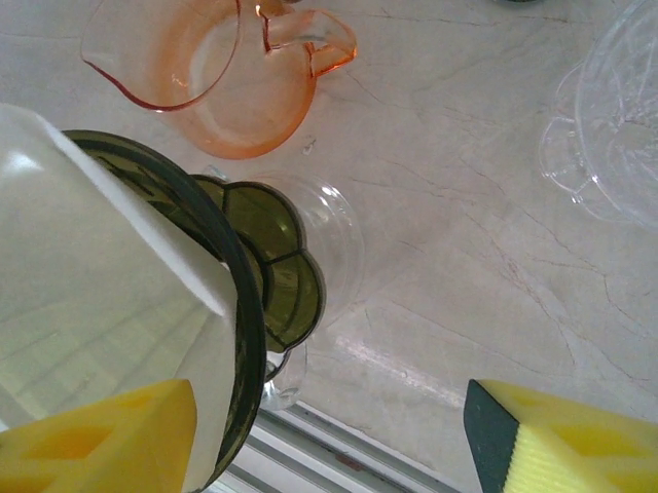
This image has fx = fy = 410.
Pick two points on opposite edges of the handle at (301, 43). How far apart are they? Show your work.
True size ≈ 4.6 cm
Opposite edges: (265, 44), (355, 42)
Size in the image = √((355 - 265)² + (44 - 42)²) = 90 px
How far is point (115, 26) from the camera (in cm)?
28.6
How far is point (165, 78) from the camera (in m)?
0.28
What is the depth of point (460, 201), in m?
0.24
